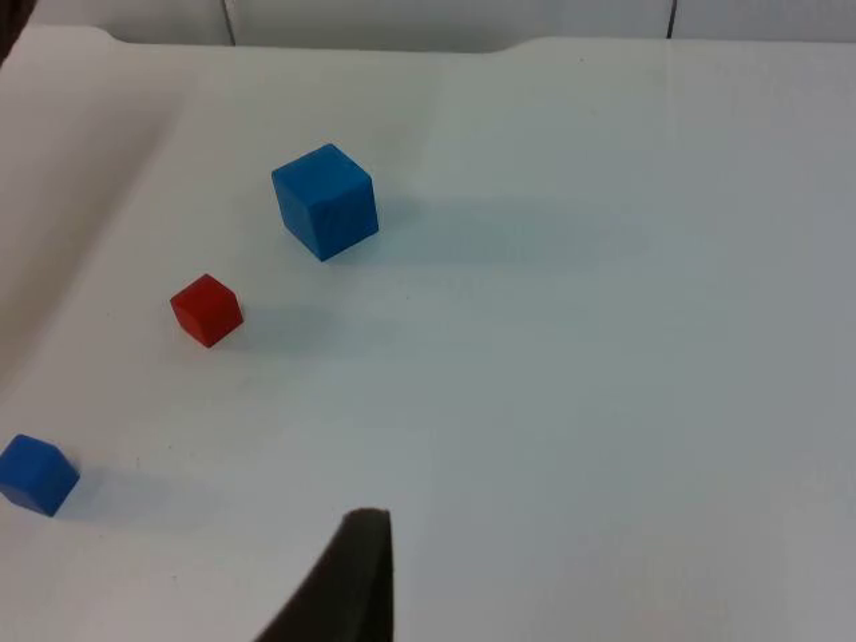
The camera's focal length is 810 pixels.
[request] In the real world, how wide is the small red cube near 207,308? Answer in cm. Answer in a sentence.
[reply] The span of the small red cube near 207,308 from edge to edge is 3.8cm.
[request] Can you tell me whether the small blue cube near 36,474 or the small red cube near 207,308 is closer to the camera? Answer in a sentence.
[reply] Of the small blue cube near 36,474 and the small red cube near 207,308, the shallower in depth is the small blue cube.
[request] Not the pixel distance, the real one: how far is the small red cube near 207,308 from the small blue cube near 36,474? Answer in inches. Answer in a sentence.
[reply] The segment joining the small red cube near 207,308 and the small blue cube near 36,474 has a length of 5.2in.
